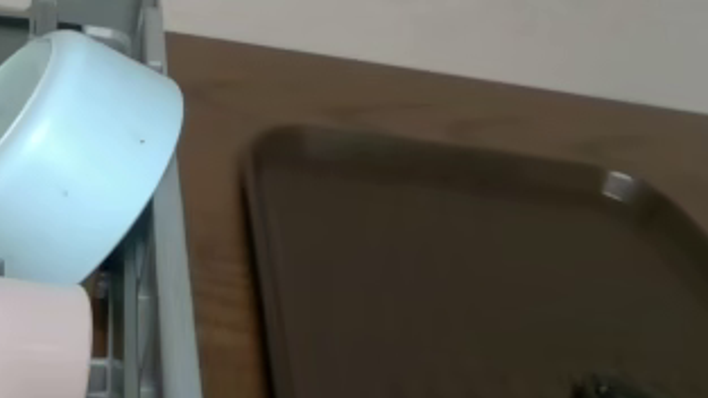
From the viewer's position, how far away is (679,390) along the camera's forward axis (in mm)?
397

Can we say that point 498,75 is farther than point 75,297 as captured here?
Yes

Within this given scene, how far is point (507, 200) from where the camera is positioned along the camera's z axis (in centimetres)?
50.5

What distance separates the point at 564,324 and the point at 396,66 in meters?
0.30

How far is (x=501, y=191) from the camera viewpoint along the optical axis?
51.1cm

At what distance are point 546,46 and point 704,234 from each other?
0.719ft

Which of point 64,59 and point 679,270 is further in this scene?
point 679,270

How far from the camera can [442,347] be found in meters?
0.37

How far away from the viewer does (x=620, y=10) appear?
651 millimetres

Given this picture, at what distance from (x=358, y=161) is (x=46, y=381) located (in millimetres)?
352

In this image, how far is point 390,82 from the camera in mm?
613

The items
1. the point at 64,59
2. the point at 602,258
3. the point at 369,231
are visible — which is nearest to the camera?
the point at 64,59

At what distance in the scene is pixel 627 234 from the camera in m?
0.51

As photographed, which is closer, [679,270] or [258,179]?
[258,179]

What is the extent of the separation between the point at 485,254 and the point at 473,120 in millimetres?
180

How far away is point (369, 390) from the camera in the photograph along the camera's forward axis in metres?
0.33

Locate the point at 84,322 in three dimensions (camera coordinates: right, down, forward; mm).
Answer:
(-61, 28, 161)

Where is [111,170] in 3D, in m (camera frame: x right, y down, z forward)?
(-0.079, -0.009, 0.232)

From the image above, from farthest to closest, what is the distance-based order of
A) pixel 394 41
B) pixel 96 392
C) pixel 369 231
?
pixel 394 41 → pixel 369 231 → pixel 96 392

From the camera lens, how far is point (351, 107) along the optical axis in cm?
56.0

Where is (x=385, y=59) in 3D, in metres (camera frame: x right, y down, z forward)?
(0.024, -0.119, 0.638)

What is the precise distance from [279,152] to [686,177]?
13.04 inches

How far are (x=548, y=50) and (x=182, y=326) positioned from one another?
1.765 ft
